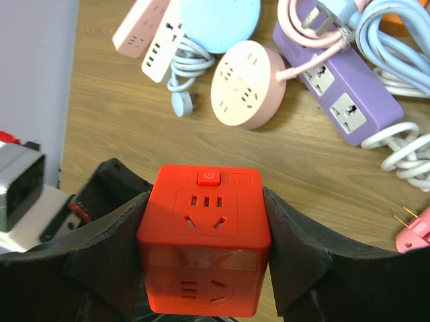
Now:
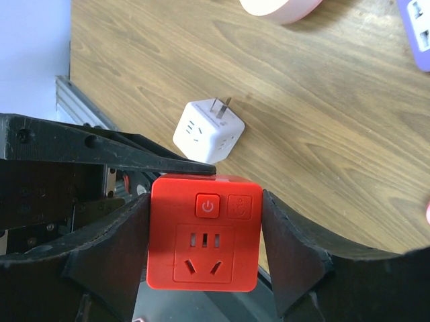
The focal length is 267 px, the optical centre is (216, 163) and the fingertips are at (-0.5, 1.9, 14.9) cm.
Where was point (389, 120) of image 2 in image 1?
[344, 182]
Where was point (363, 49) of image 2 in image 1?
[311, 137]
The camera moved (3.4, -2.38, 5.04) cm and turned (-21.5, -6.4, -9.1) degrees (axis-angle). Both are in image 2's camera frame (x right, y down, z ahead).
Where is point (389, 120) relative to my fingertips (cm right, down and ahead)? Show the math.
In image 1: (344, 182)
Lens distortion: small, but the parallax is too slight for a reliable depth
Depth by eye ≈ 22.2 cm
Right of the camera ≈ 14.6 cm
Down from the camera ≈ -3.6 cm
Offset = (right, down, depth) - fingertips = (14.6, -3.6, 22.2) - (-0.5, 1.9, 14.9) = (15.1, -5.5, 7.3) cm
Between the fingers? no
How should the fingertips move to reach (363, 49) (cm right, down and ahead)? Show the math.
In image 1: (311, 137)
Lens distortion: small
With the camera's turn undone = (311, 137) rotated by (21.5, 6.4, 9.1) degrees = (371, 44)
Disparity in x = 371 - 363 = 8 px, too small to triangulate
Depth by eye ≈ 22.1 cm
Right of the camera ≈ 12.4 cm
Down from the camera ≈ -9.6 cm
Offset = (right, down, depth) - fingertips = (12.4, -9.6, 22.1) - (-0.5, 1.9, 14.9) = (12.9, -11.5, 7.2) cm
Between the fingers? no
